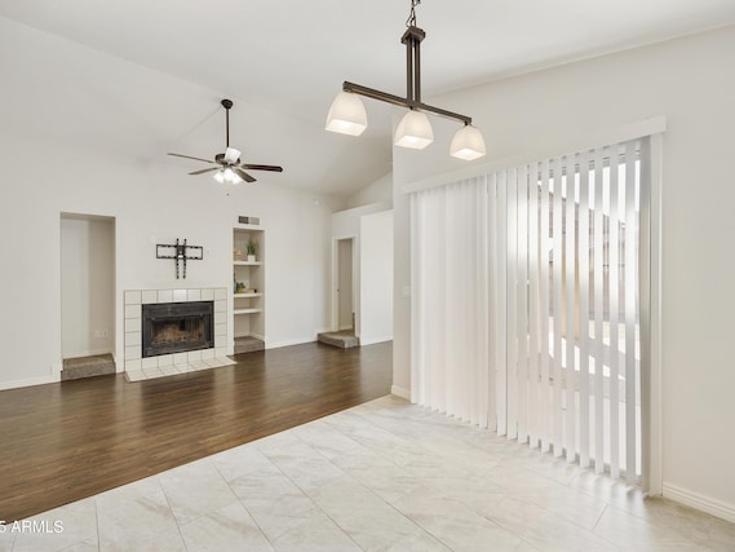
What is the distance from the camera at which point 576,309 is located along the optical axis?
8.62 ft

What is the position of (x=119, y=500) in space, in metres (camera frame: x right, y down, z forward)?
(-1.55, 1.41, 2.37)

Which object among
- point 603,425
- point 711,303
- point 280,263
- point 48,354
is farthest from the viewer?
point 280,263

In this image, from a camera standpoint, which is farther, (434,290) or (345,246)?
(345,246)

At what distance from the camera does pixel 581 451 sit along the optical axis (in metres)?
2.60

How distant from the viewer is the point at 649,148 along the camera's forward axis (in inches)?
90.6

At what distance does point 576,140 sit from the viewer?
255 cm

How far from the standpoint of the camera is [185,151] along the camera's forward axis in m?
5.54

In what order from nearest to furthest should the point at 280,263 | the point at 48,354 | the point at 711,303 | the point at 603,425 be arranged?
1. the point at 711,303
2. the point at 603,425
3. the point at 48,354
4. the point at 280,263

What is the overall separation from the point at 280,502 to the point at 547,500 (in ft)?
5.51

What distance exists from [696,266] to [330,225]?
6.56 metres

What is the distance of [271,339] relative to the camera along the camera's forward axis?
712 centimetres

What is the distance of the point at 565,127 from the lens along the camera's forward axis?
2747mm

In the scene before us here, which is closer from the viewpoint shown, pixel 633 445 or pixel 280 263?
pixel 633 445

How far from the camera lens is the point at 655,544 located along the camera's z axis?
1.87 metres

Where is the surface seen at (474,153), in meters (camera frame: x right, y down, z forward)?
(0.62, -0.70, 2.06)

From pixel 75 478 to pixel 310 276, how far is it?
17.4 feet

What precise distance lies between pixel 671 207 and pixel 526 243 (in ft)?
3.13

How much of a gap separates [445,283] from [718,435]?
2200 millimetres

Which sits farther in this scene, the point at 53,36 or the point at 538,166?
the point at 53,36

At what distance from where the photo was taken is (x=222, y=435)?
3.33m

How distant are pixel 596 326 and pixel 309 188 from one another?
607 cm

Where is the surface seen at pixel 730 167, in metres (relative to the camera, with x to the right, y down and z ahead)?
(2.12, -0.63, 2.03)
